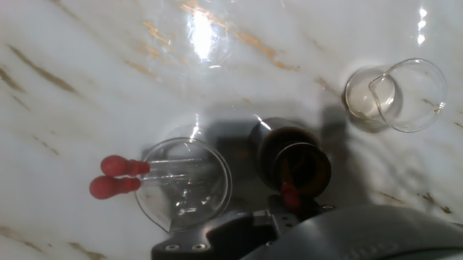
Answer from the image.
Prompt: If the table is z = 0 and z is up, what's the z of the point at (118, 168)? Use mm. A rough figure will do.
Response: Its height is 122 mm.

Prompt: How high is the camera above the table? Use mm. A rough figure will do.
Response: It's 322 mm up.

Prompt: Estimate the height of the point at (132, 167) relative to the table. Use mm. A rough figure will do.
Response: It's 111 mm up.

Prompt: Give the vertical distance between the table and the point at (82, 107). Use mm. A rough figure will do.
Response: Its height is 0 mm.

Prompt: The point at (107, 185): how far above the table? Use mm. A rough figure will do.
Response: It's 124 mm up.

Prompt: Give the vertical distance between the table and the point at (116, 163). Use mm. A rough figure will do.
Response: It's 123 mm up.

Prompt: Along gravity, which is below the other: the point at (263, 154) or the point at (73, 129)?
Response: The point at (73, 129) is lower.

